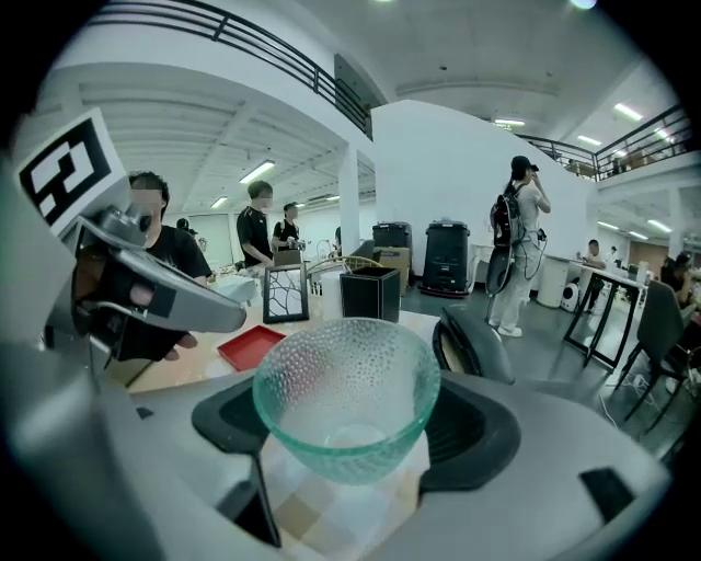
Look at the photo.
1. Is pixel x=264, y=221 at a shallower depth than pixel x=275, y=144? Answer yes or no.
Yes.
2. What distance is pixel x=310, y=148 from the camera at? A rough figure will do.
Around 2.4 m.
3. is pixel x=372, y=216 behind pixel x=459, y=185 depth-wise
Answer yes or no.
Yes.
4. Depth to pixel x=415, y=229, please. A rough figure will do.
Around 2.6 m.
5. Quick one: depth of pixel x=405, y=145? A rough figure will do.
Around 2.3 m.
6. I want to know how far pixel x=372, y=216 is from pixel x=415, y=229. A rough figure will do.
Around 1.9 m.
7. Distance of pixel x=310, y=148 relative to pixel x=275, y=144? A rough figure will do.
Around 0.6 m.
